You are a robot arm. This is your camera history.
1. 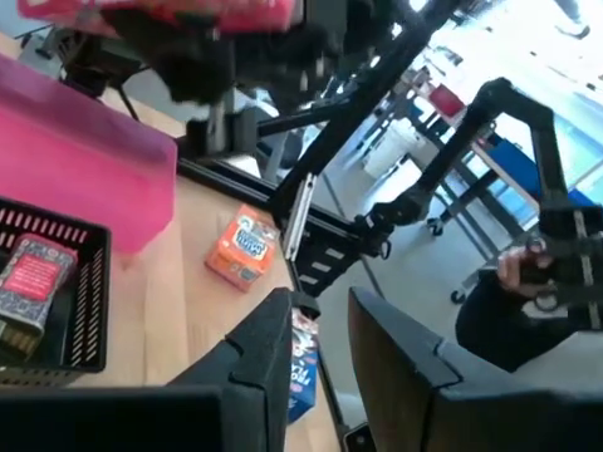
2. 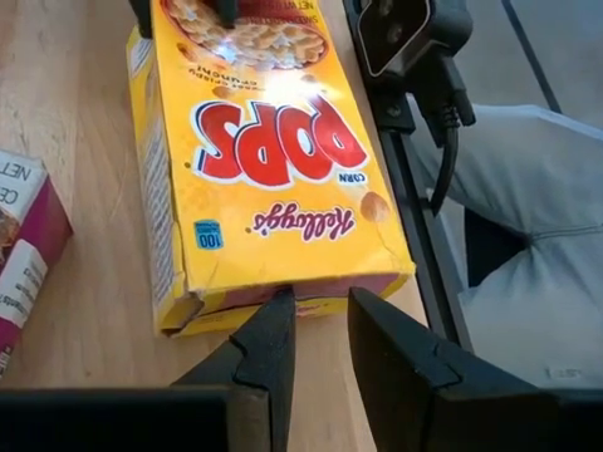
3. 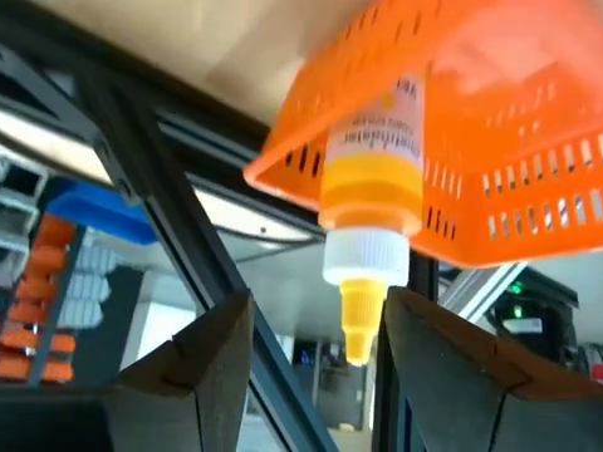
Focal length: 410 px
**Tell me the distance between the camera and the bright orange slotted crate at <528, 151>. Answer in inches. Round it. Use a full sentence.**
In this image, the depth of the bright orange slotted crate at <528, 151> is roughly 9 inches.

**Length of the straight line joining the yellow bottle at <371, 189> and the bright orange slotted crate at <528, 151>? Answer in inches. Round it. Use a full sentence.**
The direct distance between the yellow bottle at <371, 189> and the bright orange slotted crate at <528, 151> works out to 5 inches.

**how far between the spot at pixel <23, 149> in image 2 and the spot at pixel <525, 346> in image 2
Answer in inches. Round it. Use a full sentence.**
The actual distance between the spot at pixel <23, 149> in image 2 and the spot at pixel <525, 346> in image 2 is close to 21 inches.

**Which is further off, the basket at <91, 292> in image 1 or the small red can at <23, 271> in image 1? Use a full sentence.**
Seen from the camera, of the basket at <91, 292> in image 1 and the small red can at <23, 271> in image 1 the further one is the basket.

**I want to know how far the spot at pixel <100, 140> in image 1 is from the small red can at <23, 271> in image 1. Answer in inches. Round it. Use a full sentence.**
The distance separating the spot at pixel <100, 140> in image 1 and the small red can at <23, 271> in image 1 is roughly 12 inches.

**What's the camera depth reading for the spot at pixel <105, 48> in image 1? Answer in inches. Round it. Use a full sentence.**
The camera is separated from the spot at pixel <105, 48> in image 1 by 20 inches.

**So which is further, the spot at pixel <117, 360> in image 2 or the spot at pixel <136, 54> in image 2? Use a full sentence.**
Of the pair the spot at pixel <117, 360> in image 2 and the spot at pixel <136, 54> in image 2, the one farther out is the spot at pixel <136, 54> in image 2.

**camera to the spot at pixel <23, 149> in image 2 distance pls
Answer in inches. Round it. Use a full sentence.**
The spot at pixel <23, 149> in image 2 appears at a camera distance of 5 inches.

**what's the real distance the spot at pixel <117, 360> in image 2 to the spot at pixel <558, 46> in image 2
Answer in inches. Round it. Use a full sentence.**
Between the spot at pixel <117, 360> in image 2 and the spot at pixel <558, 46> in image 2, the distance is 104 inches.

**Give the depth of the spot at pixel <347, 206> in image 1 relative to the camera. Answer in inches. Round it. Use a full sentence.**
The spot at pixel <347, 206> in image 1 appears at a camera distance of 134 inches.

